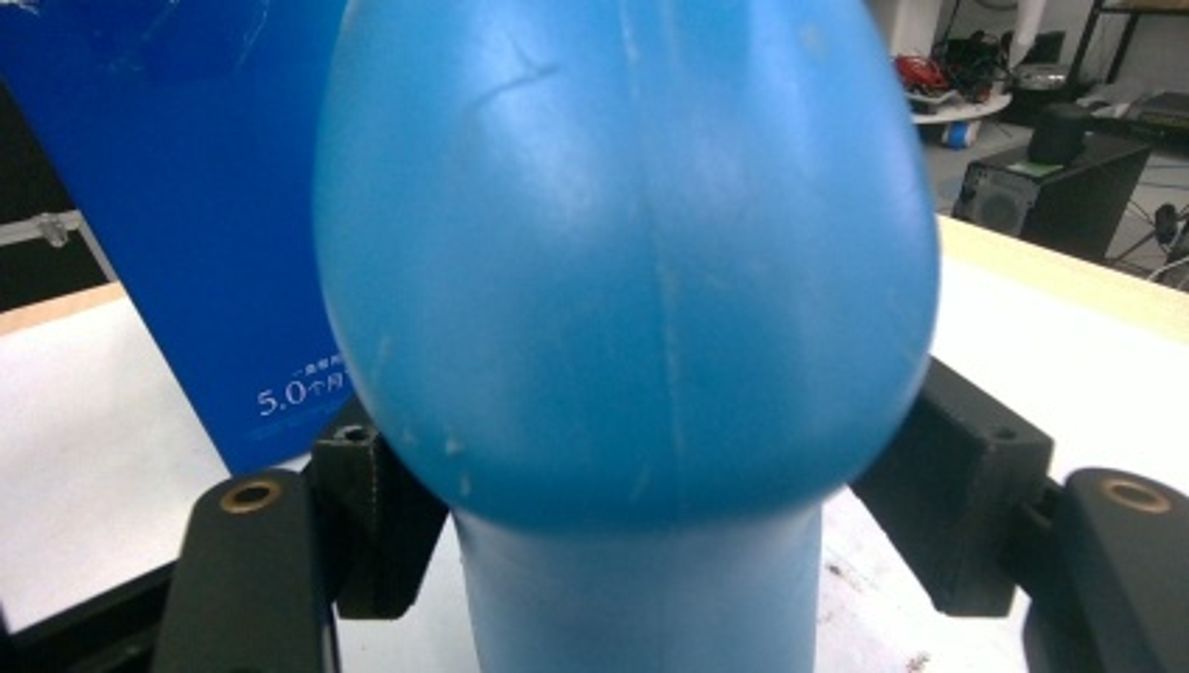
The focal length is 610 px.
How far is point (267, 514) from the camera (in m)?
0.063
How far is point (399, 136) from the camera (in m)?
0.051
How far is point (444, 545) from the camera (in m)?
0.201
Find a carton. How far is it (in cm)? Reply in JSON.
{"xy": [180, 211], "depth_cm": 18.3}
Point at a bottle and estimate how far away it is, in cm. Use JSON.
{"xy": [632, 281], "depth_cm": 4.7}
